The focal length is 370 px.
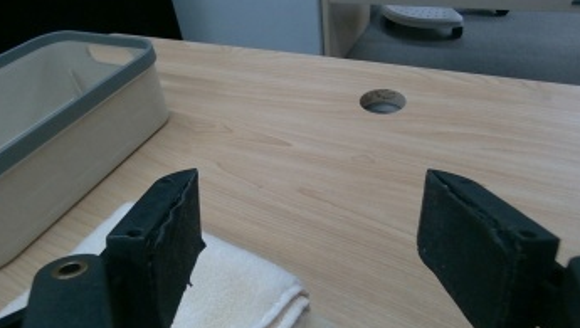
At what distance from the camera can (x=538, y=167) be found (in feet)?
1.00

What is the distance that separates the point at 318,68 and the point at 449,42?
4.767 feet

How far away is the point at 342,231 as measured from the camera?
0.28 m

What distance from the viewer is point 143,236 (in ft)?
0.22

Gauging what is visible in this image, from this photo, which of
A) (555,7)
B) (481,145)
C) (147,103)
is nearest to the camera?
(481,145)

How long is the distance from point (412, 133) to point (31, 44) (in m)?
0.45

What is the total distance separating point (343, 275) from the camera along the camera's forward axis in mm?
251

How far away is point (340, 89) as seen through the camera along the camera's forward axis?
0.43 m

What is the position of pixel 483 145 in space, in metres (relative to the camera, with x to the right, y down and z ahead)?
(0.174, -0.017, 0.333)

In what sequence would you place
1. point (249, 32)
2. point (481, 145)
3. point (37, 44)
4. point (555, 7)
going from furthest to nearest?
1. point (249, 32)
2. point (555, 7)
3. point (37, 44)
4. point (481, 145)

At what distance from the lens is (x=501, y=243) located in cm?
7.0

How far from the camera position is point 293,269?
10.17 inches

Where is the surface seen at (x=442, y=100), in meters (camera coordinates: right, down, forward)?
(0.162, -0.068, 0.394)

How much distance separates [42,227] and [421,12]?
1811 millimetres

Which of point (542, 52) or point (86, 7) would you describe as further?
point (542, 52)

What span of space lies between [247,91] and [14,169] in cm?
26.0

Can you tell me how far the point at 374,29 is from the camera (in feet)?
6.19

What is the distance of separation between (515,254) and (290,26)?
5.163 feet

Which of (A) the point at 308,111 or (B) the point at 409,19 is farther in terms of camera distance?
(B) the point at 409,19

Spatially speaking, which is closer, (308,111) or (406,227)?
(406,227)

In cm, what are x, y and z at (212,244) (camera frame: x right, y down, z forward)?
(-4.7, 4.9, 21.9)

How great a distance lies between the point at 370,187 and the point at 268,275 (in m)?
0.14

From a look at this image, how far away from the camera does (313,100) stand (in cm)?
42.3
